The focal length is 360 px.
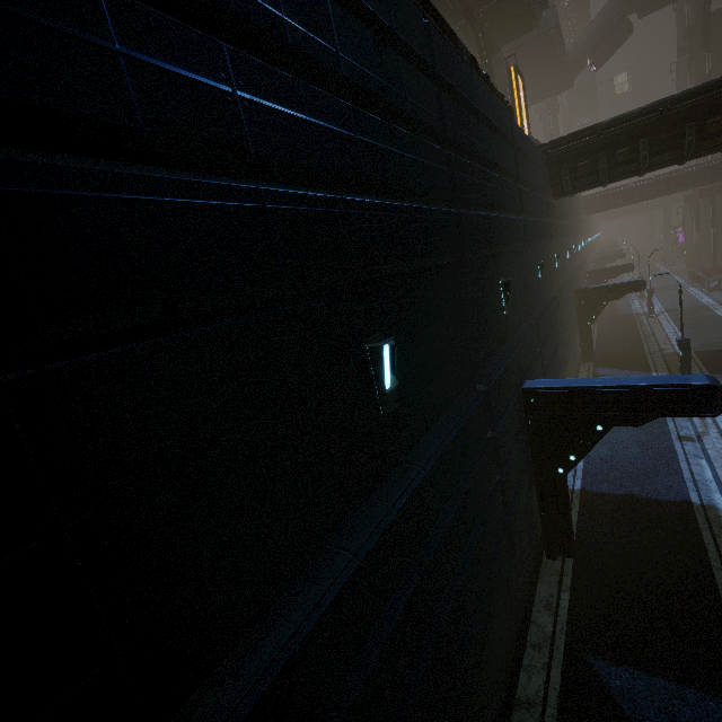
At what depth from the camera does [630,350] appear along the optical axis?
80.3ft

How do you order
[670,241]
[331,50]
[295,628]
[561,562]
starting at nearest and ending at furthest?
1. [295,628]
2. [331,50]
3. [561,562]
4. [670,241]

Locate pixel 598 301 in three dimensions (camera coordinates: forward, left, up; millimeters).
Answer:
(22500, -14801, 3691)

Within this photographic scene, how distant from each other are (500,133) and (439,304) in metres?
6.50

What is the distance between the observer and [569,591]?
8.77 m

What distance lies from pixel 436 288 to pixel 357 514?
3494 millimetres

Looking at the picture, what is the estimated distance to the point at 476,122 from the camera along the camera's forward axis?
7.31 meters

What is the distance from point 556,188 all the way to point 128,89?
60.6ft

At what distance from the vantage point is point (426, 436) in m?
5.19

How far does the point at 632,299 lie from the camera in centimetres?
4050

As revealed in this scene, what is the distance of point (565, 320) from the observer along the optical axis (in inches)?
706

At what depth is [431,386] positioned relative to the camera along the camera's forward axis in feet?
17.1

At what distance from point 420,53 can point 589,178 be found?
45.9ft

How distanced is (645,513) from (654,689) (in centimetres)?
519

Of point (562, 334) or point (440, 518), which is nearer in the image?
point (440, 518)

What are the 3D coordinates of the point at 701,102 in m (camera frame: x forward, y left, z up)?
(12.73, -11.99, 9.13)

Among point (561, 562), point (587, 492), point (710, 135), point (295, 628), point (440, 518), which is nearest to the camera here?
point (295, 628)

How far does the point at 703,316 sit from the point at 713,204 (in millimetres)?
23449

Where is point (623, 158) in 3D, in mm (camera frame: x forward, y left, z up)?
(14438, -10490, 8099)

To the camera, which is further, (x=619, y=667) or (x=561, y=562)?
(x=561, y=562)

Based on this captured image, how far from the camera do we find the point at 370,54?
158 inches

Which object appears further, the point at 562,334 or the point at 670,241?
the point at 670,241

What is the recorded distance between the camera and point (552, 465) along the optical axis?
8992mm
